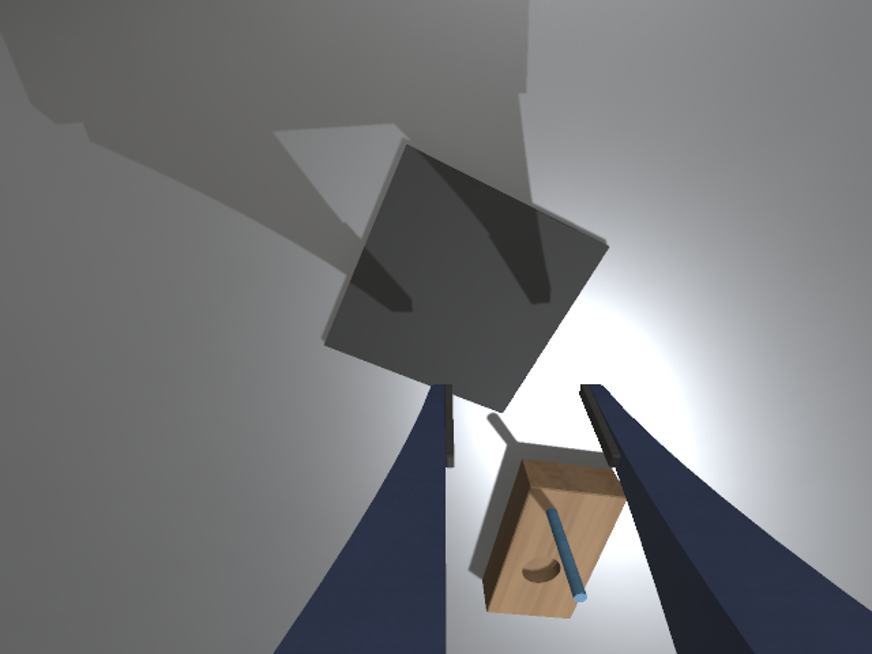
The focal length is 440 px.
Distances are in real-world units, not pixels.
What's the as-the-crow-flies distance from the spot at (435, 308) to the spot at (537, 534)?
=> 0.109 metres.
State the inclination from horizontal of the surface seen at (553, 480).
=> 90 degrees.
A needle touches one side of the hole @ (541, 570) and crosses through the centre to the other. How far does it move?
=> 0.017 metres.
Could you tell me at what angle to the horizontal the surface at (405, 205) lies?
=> 0 degrees.
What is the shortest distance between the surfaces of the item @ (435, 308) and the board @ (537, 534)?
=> 0.028 metres.
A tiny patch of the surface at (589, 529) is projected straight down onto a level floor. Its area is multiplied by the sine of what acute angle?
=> 90 degrees.
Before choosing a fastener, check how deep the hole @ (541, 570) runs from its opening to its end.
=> 0.005 metres.
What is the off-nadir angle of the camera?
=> 25 degrees.
